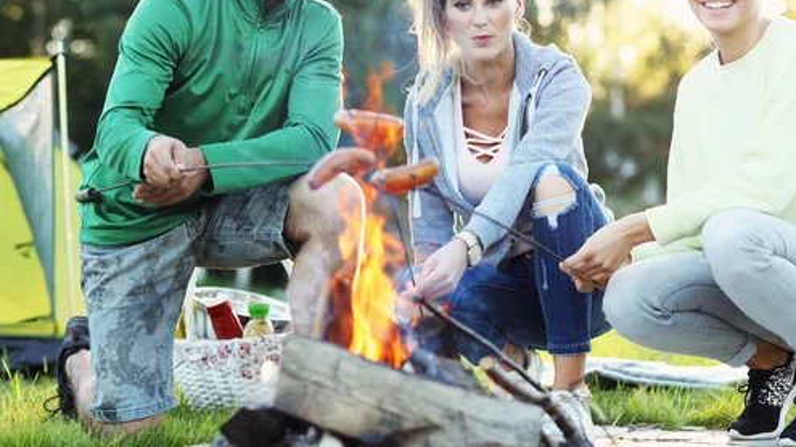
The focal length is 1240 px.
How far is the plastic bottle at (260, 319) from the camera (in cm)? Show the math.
Endpoints: (258, 301), (258, 337)
Real size ≈ 11.9 cm
Apparent size = 337 - 301 = 36 px
Distance from the camera = focal length · real size / apparent size = 1240 · 11.9 / 36 = 409.9 cm
